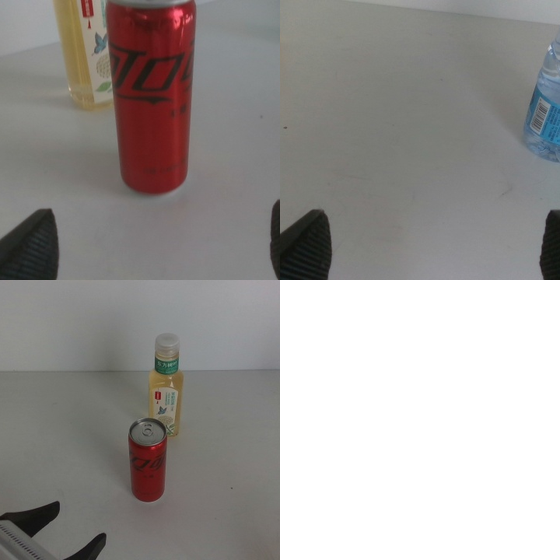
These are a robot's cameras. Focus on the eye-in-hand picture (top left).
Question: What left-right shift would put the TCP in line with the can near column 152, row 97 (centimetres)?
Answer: Left: 0.5 cm

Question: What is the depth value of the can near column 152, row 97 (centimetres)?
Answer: 21.9 cm

